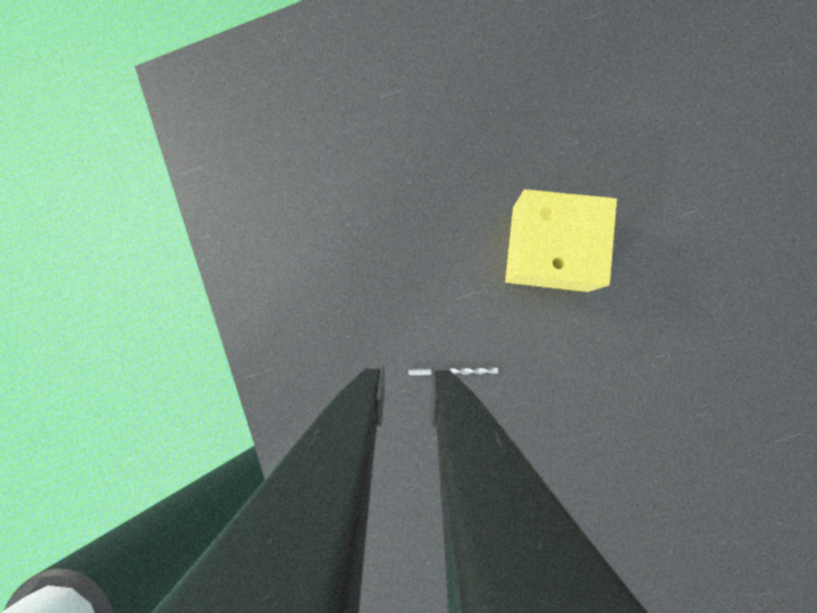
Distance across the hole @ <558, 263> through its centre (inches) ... 0.4
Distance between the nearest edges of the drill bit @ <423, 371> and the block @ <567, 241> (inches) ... 2.6
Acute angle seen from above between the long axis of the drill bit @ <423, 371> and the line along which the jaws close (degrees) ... 2
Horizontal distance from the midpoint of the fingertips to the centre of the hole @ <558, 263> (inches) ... 4.6
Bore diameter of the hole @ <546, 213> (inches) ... 0.4
